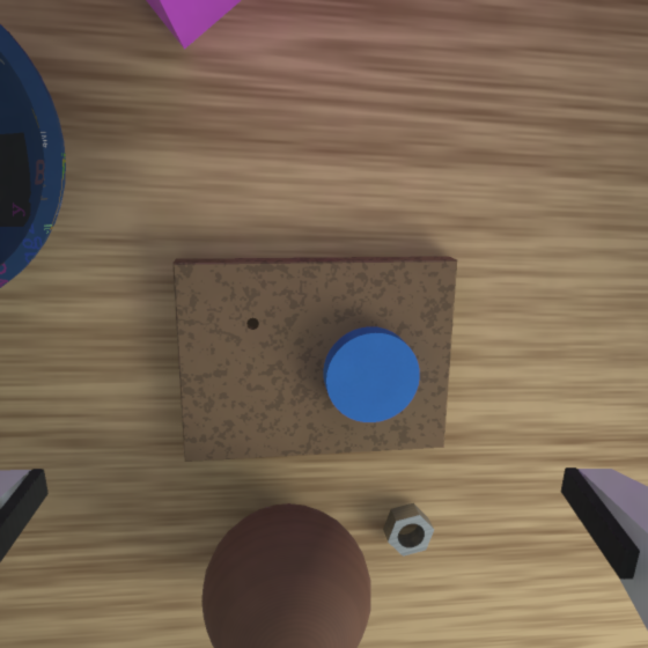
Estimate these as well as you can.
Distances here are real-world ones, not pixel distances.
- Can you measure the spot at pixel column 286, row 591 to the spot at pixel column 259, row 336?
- around 8 cm
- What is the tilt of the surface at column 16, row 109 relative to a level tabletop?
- around 43°
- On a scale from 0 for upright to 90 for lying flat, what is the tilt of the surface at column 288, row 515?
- around 5°
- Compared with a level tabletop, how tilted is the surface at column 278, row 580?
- around 50°
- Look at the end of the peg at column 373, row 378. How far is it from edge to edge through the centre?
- around 3 cm
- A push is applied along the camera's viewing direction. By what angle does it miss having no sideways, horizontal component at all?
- around 17°
